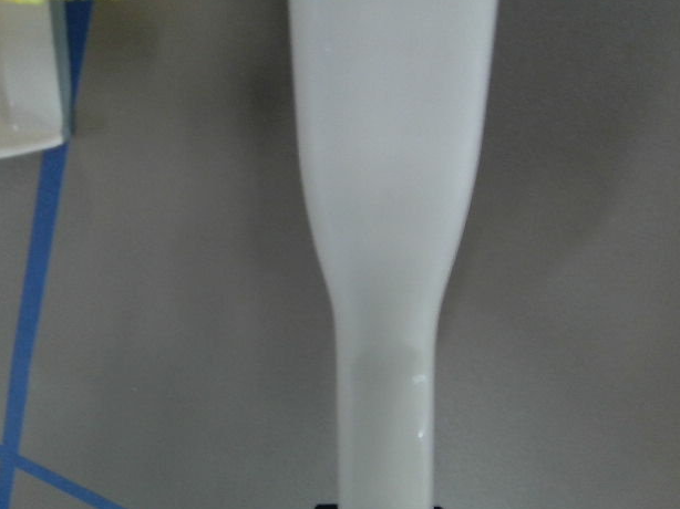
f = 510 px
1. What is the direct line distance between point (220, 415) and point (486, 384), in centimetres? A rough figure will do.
Around 12 centimetres.
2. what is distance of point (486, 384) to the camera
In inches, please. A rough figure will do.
Around 8 inches.
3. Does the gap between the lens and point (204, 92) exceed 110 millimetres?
Yes.
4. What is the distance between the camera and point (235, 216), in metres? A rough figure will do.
Around 0.19 metres.
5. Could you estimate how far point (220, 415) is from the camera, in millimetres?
Around 230 millimetres.
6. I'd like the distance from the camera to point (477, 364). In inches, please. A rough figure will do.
Around 8 inches.
